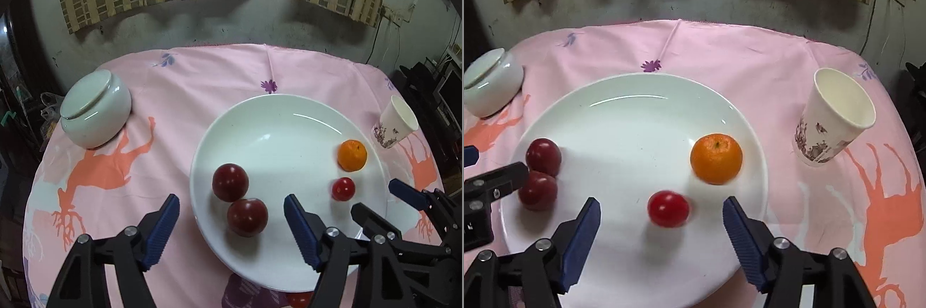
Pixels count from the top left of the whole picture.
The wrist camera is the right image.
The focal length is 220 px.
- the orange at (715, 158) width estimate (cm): 4.5
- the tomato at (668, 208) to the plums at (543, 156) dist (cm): 13.1
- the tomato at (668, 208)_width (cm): 3.3
